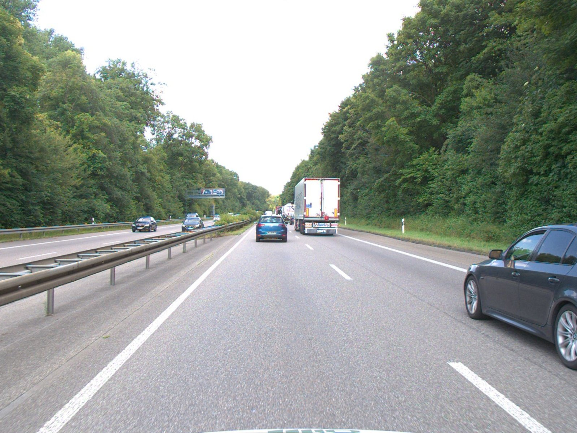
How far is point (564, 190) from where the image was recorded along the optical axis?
2306 centimetres

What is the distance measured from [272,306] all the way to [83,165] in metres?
53.2

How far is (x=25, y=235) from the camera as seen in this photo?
41.5 meters

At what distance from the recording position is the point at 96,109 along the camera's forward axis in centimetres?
6620

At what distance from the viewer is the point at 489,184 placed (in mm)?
31863

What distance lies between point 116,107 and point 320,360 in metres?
69.7

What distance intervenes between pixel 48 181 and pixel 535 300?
4394 cm

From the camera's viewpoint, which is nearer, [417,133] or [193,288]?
[193,288]

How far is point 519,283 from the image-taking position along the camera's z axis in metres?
7.40

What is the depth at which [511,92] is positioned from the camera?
31.1 meters

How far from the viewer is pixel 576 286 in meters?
6.09

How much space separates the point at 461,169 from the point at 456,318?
2998 cm

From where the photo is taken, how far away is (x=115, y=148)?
67.5m

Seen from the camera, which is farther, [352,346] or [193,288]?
[193,288]

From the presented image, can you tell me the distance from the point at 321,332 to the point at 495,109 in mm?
25679

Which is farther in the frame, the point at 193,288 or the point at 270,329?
the point at 193,288

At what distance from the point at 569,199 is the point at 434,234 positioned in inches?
509

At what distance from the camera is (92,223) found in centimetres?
6027

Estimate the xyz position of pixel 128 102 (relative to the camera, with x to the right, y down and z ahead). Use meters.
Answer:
(-21.91, -14.81, 79.30)

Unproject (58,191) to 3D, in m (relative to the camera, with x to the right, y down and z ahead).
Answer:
(-18.58, -1.93, 46.79)

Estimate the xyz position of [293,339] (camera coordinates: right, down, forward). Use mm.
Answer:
(56, 1439, 7187)

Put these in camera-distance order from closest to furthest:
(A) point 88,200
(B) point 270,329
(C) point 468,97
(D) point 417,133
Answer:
(B) point 270,329
(C) point 468,97
(D) point 417,133
(A) point 88,200

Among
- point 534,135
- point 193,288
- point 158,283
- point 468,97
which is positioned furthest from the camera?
point 468,97
